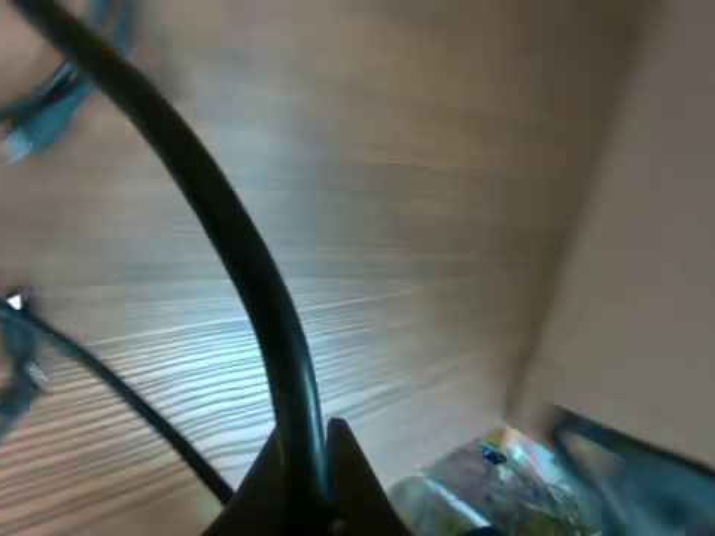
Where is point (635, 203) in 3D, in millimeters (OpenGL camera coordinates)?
(369, 86, -674)

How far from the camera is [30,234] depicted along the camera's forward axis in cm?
23.1

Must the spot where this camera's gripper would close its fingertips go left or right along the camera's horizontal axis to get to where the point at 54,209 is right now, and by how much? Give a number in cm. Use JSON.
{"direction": "left", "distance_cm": 14.6}

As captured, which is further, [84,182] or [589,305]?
[589,305]

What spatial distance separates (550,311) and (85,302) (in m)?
0.672

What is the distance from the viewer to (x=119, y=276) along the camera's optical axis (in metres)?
0.272

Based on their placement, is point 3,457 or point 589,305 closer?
point 3,457

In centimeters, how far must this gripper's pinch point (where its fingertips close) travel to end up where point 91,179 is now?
21.4

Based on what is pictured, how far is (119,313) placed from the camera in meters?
0.280

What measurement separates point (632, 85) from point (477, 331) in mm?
389

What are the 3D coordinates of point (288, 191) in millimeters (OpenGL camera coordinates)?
(-49, 54, -336)

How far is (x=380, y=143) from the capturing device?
385mm

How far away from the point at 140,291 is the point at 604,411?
673 millimetres

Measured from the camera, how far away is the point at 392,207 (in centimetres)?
42.3

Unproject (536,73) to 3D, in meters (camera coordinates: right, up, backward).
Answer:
(0.182, 0.199, -0.508)

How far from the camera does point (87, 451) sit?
295mm

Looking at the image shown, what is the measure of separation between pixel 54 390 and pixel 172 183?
0.457 ft

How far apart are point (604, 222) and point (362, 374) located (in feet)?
1.434

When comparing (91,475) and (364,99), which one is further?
(364,99)

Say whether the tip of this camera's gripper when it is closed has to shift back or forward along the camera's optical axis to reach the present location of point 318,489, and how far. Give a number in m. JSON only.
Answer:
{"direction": "back", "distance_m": 0.027}

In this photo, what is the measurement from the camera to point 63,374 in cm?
26.7

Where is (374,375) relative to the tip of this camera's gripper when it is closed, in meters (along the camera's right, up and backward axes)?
(0.025, -0.076, -0.400)

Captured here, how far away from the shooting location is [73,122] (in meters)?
0.228

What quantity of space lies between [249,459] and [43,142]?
0.298 m

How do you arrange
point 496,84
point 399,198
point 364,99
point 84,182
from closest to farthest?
point 84,182 → point 364,99 → point 399,198 → point 496,84

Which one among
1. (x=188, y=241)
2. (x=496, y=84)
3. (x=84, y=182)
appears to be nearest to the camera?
(x=84, y=182)

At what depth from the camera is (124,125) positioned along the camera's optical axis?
0.246 metres
